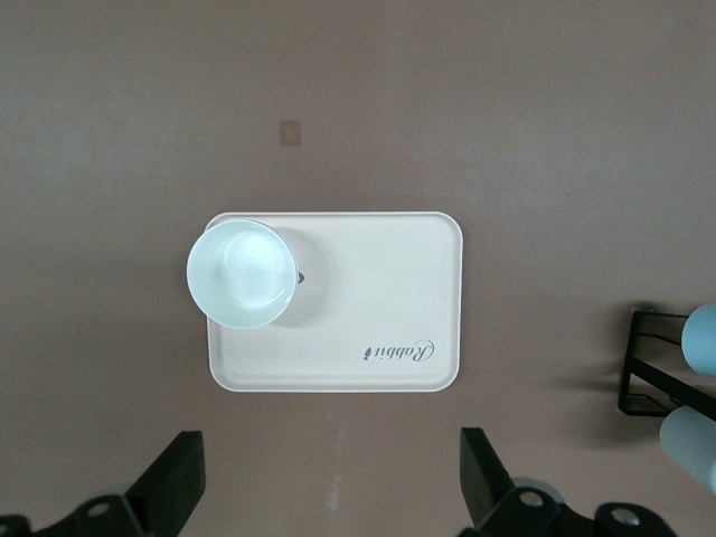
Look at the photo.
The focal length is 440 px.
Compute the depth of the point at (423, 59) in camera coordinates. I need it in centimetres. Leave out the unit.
48.6
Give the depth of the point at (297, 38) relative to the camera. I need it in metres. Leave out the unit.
0.485
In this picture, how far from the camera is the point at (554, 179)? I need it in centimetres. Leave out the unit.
50.4
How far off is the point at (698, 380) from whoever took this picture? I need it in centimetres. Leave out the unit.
53.4
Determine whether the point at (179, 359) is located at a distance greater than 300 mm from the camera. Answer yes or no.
Yes.
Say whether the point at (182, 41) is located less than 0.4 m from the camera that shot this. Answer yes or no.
No.
